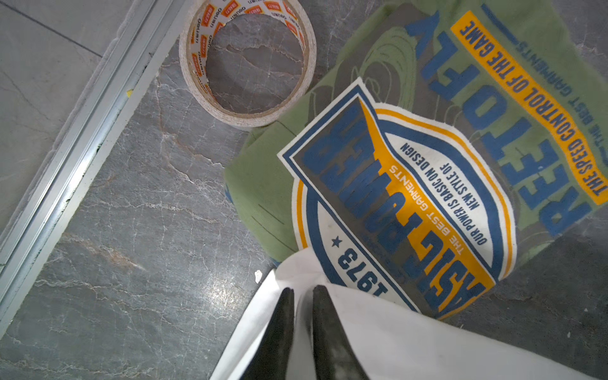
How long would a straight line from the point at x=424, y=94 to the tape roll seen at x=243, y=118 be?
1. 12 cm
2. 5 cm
1.
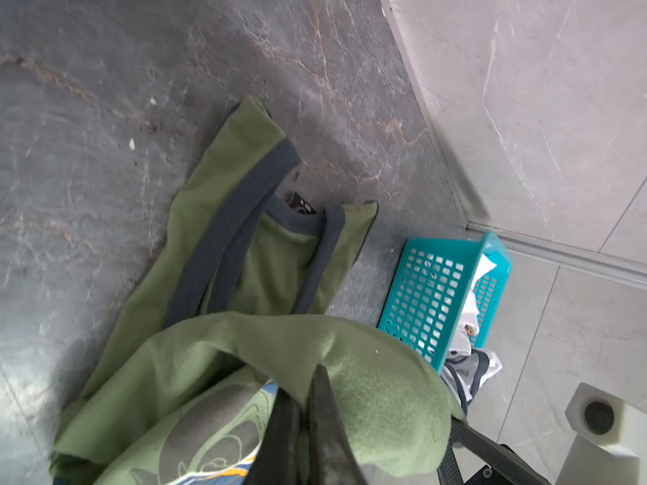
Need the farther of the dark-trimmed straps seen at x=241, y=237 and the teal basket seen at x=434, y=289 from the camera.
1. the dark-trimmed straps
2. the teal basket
2.
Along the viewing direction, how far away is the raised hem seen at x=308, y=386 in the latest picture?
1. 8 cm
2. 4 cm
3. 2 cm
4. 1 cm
1.
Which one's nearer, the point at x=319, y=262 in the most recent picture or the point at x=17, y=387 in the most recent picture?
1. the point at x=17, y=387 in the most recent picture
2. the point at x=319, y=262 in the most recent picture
1.
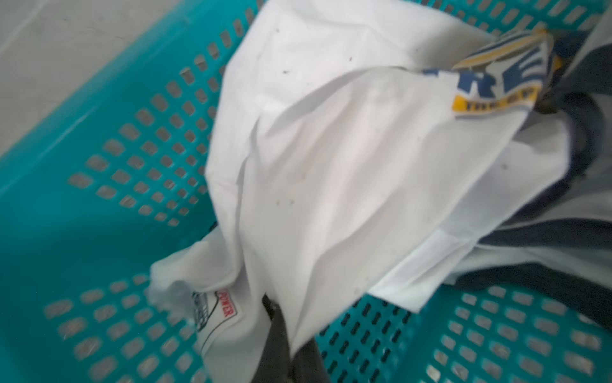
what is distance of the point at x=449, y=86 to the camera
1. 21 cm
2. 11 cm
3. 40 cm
2.
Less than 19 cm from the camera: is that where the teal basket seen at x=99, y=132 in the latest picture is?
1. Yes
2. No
1.
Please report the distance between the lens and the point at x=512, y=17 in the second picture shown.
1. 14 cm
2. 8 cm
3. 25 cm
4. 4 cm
3.
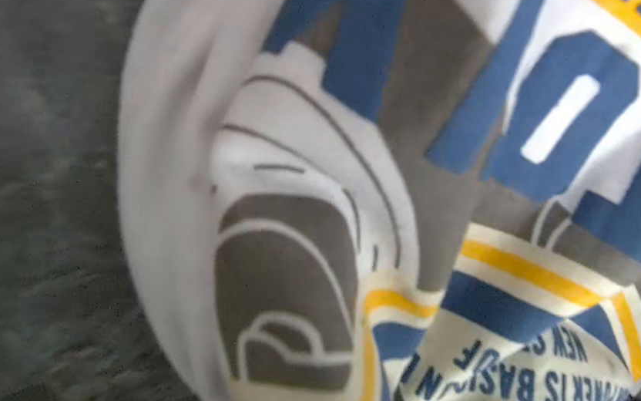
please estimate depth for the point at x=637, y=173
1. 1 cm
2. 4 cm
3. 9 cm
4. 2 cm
3.
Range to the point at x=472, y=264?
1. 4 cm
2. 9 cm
2.
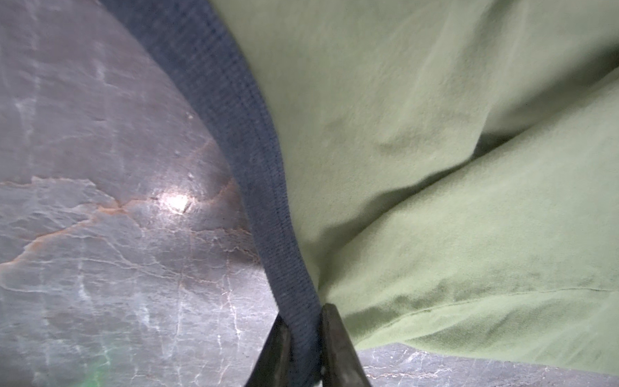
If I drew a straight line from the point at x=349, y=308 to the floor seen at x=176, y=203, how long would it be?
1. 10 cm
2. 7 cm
1.
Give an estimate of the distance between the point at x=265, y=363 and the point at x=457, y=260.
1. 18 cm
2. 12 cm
2.
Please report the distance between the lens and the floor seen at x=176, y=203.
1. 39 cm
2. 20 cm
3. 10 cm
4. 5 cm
3.
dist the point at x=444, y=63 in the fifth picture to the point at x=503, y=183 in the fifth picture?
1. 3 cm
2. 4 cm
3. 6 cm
3.
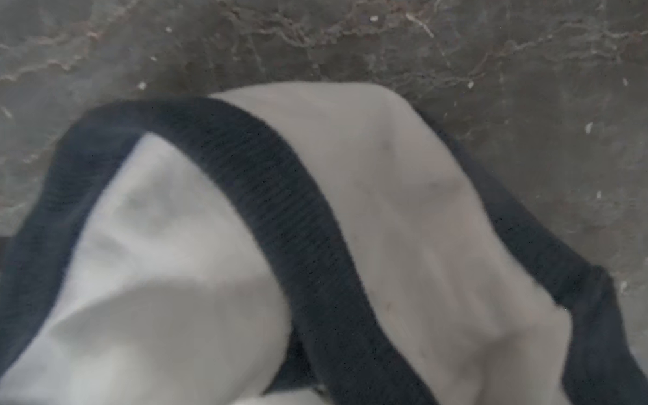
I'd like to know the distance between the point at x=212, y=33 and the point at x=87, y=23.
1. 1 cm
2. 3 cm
2.
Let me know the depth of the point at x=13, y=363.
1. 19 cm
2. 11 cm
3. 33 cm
2.
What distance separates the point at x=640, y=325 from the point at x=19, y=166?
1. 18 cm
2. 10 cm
1.
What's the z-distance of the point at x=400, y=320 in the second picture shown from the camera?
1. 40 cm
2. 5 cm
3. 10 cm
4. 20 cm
1.
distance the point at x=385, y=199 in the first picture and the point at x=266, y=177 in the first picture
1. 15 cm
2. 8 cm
2.
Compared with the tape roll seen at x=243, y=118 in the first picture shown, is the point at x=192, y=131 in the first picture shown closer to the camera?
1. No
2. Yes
1.
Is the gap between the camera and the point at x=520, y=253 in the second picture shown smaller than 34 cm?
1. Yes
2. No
2.
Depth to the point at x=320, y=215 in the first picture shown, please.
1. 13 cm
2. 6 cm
1.
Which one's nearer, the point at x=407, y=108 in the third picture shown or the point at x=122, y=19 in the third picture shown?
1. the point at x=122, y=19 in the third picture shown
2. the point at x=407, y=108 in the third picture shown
2.
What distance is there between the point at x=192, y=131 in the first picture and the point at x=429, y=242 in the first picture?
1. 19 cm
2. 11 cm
1.
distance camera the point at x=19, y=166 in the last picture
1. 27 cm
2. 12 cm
2.
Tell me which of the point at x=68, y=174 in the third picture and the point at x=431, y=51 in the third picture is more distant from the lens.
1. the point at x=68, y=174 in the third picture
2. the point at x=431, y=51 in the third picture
2.
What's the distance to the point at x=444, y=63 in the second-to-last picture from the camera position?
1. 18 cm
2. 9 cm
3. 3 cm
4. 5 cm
2.
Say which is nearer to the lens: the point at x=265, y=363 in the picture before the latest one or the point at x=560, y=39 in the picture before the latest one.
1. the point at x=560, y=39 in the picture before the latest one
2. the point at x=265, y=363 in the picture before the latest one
2.
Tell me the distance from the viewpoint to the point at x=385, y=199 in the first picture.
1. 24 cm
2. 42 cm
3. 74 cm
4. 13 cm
4.
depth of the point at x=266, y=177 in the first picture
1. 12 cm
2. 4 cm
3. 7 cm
1.
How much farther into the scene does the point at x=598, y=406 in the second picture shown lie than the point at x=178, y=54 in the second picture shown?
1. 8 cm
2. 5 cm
2.
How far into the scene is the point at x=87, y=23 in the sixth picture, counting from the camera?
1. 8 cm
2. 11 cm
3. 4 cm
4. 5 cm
2.
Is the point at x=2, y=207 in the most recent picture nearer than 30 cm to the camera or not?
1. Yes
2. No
1.
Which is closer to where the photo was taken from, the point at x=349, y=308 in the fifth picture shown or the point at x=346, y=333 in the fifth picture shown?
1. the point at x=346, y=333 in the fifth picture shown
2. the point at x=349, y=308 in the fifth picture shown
1.
